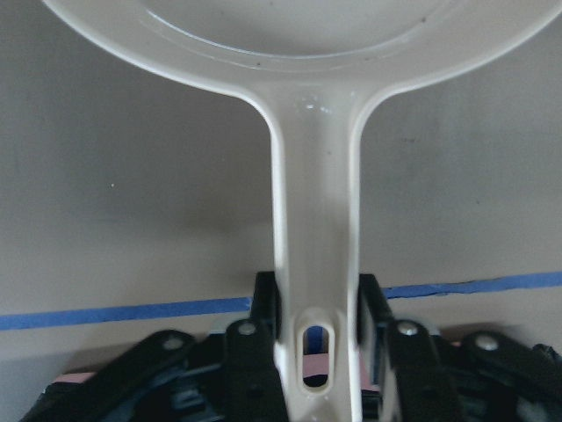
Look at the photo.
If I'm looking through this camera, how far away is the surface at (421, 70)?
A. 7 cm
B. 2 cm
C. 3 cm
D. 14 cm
D
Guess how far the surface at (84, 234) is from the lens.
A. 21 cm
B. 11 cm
A
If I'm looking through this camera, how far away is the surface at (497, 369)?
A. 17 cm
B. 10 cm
B
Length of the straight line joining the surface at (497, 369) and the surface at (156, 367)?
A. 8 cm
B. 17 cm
A
